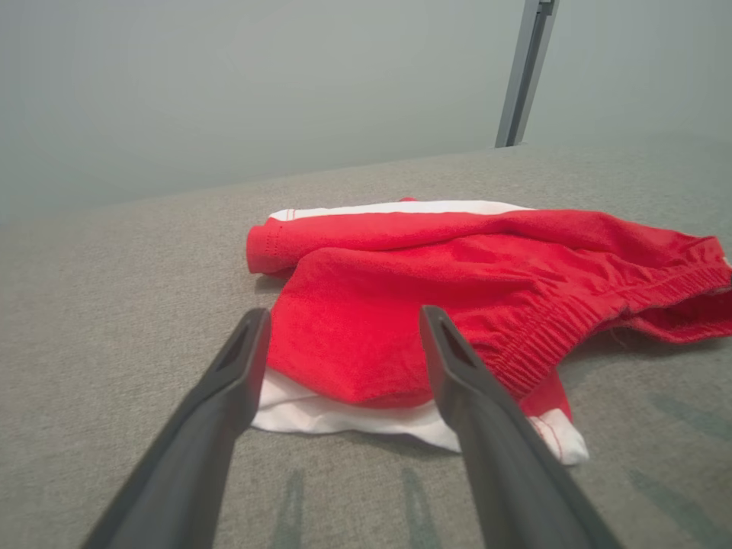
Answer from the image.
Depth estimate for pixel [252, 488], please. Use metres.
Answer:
0.155 metres
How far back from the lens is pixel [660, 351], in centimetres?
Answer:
22.1 centimetres
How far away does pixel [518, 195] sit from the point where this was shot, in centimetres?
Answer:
35.7 centimetres
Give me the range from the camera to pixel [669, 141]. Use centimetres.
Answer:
52.1 centimetres
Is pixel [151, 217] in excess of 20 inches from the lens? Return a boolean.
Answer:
false
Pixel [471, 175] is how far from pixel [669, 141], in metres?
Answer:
0.349 metres
